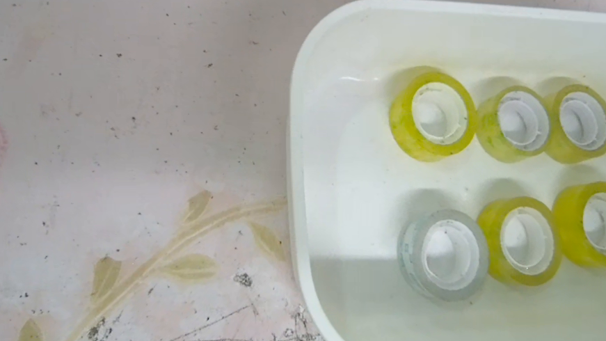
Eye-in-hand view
Operator: Suppose someone pokes the lowest tape roll near (517, 221) so it slides right in the picture; does it go toward the centre or away from the centre of the frame?
Options: away from the centre | toward the centre
Robot: away from the centre
Operator: Suppose the planner mirrors the frame horizontally. Which side, right or left, holds the yellow roll near (433, 97)?
Options: left | right
Robot: left
